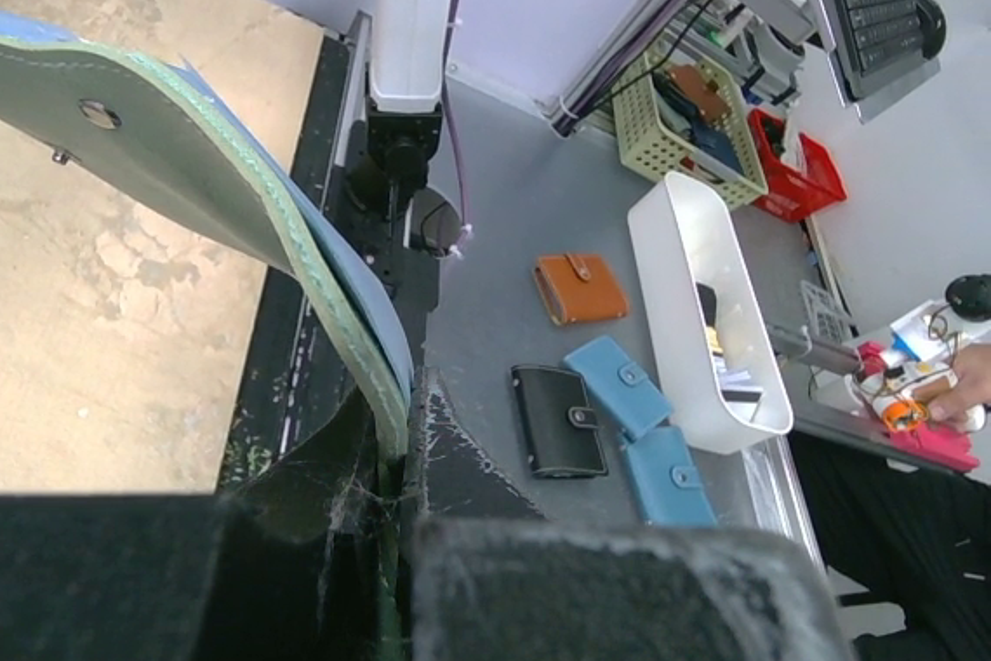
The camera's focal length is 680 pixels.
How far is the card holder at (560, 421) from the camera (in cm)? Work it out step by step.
Actual span ≈ 10.3 cm
Edge pixels: (548, 368), (570, 477)
Span in pixels = √((570 − 548)² + (477 − 368)²) = 111 px
Distance from the camera = focal length × actual span / span in pixels = 680 × 10.3 / 111 = 63.1 cm
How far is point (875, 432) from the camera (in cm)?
85.9
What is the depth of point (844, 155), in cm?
296.1
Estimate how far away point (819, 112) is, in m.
3.136
